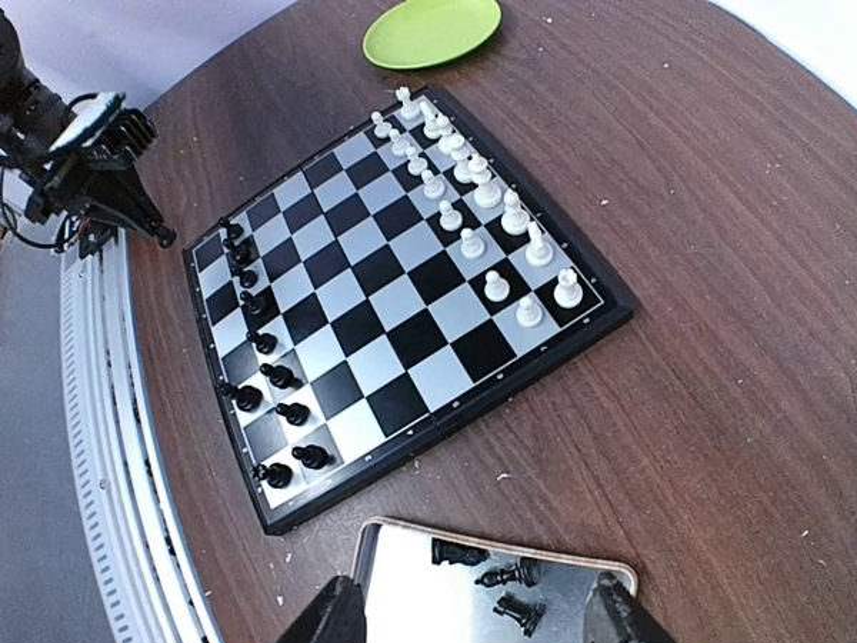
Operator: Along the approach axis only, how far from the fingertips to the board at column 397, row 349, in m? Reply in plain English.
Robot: The remaining forward travel before the fingers are even with the board at column 397, row 349 is 0.223 m.
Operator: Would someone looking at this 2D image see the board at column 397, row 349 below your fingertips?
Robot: No.
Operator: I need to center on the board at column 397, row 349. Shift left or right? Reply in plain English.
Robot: Relative to the end effector, the board at column 397, row 349 falls on the left.
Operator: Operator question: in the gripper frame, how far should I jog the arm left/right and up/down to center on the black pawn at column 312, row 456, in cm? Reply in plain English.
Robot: To line the gripper up with the black pawn at column 312, row 456 in its own frame, it should move 9.9 cm left and 9.9 cm down.
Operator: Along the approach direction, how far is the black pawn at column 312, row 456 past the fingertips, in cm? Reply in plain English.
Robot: Along the gripper's pointing direction, the black pawn at column 312, row 456 lies ahead of the fingertips by 17.6 cm.
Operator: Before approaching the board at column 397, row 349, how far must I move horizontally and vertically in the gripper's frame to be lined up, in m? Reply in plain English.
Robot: Aligning the claw with the board at column 397, row 349 in the gripper's frame takes 0.046 m left and 0.045 m down.
